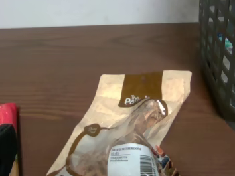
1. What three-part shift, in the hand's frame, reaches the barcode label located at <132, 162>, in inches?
right: 0.5 inches, down: 4.2 inches, forward: 2.9 inches
